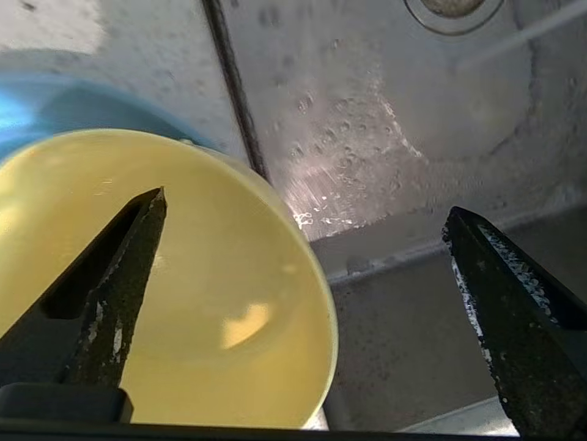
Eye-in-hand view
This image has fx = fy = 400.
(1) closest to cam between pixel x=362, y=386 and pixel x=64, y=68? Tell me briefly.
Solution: That's pixel x=64, y=68.
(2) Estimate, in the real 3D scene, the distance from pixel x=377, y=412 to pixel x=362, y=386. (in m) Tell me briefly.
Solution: Looks like 0.026 m.
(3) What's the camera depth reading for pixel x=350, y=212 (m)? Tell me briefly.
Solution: Maybe 0.422 m.
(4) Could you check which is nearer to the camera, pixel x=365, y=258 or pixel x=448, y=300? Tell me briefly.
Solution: Should be pixel x=448, y=300.
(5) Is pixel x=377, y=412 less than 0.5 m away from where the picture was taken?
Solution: yes
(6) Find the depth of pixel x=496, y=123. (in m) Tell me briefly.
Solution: I'd say 0.431 m.
